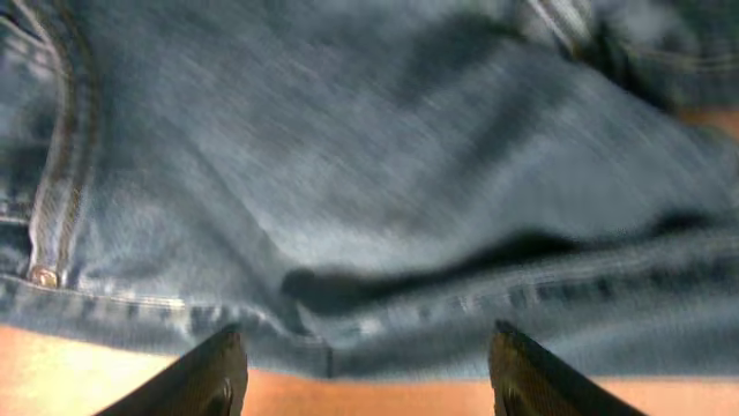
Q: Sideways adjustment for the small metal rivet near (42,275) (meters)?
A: left 0.126 m
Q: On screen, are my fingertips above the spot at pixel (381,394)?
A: yes
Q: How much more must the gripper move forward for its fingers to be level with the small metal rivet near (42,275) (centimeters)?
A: 4.6 cm
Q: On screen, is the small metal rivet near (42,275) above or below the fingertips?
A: above
